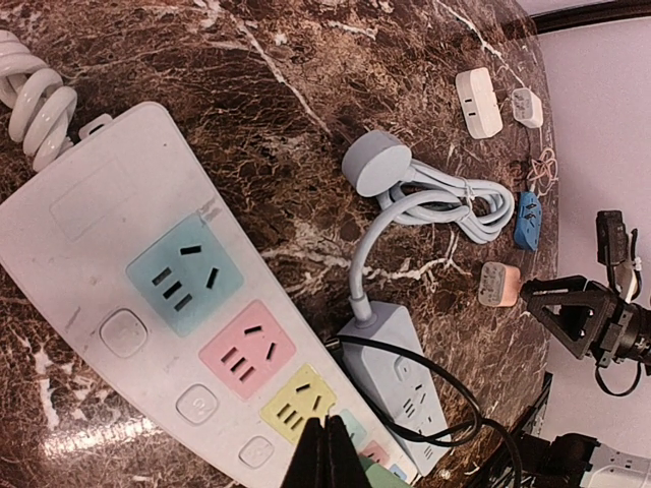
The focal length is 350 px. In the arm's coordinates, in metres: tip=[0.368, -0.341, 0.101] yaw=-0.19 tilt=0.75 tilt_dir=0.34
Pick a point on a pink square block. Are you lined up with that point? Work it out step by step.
Pink square block: at (249, 351)
Spot straight below the gripper: (242, 371)
Offset right in the picture ≈ 0.004 m
Offset up in the picture ≈ 0.008 m
Picture right, in the arm's axes = (cos(yaw), sin(yaw)) = (cos(-0.19), sin(-0.19)) = (0.982, -0.189)
Picture up, in the arm's axes = (-sin(yaw), cos(yaw)) = (0.189, 0.982)
Move = offset right × picture right + offset up × picture up = 0.004 × (0.982, -0.189) + 0.008 × (0.189, 0.982) = (0.005, 0.007) m
Target = tip + move = (0.368, -0.341) + (0.005, 0.007) = (0.373, -0.334) m
Distance to move = √(0.005² + 0.007²) = 0.009 m
Lined up (within 0.02 m)? 0.009 < 0.02, so yes
